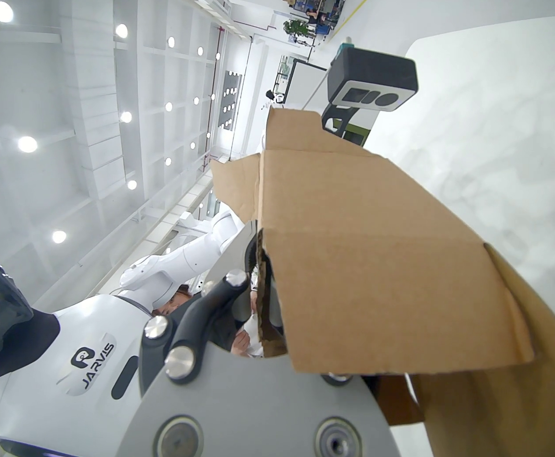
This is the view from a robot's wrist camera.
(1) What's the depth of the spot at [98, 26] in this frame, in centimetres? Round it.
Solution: The depth is 287 centimetres.
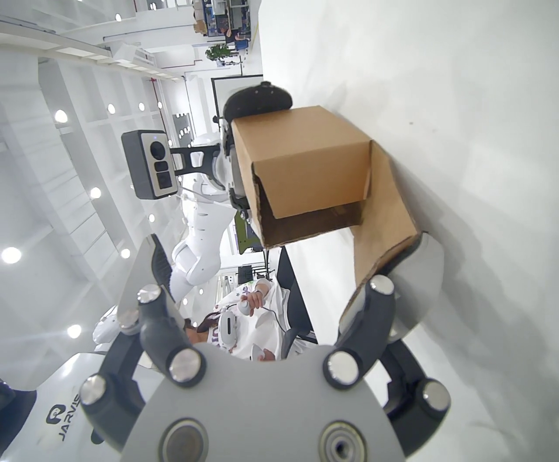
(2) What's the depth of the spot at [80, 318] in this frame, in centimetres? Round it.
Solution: The depth is 364 centimetres.
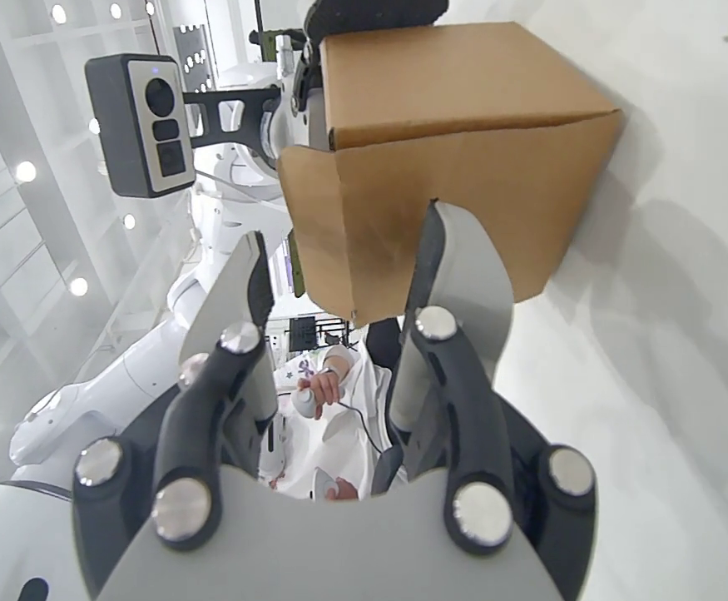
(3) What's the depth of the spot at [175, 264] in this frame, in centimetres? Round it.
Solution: The depth is 646 centimetres.
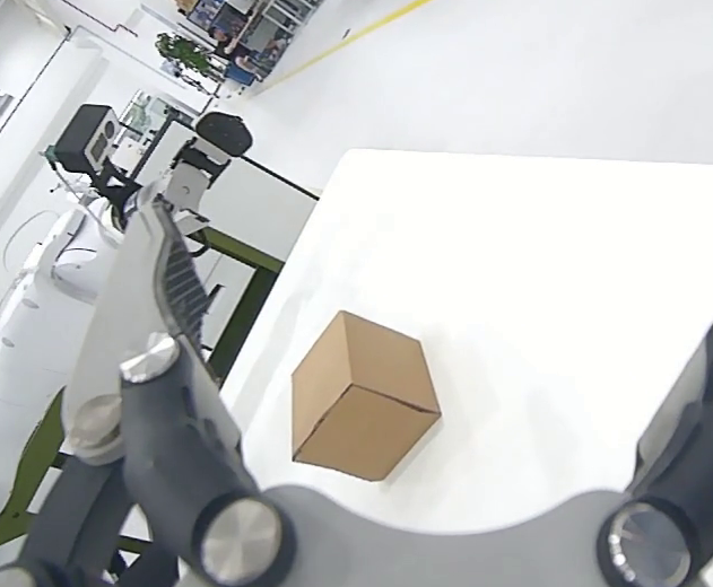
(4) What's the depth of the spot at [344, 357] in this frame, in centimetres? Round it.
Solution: The depth is 43 centimetres.
